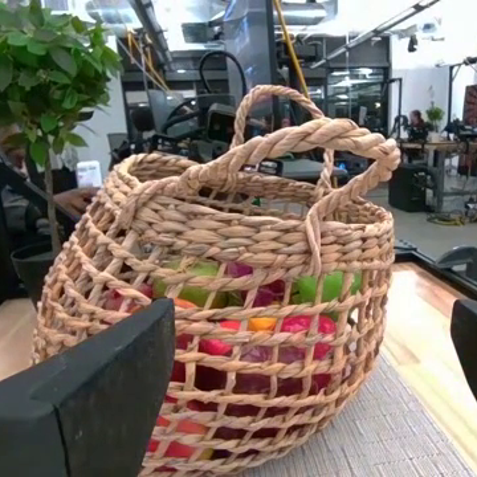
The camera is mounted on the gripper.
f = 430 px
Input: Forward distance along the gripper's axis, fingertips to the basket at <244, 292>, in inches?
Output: 6.0
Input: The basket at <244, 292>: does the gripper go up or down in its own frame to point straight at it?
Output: down
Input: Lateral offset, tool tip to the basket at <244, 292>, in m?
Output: left: 0.035
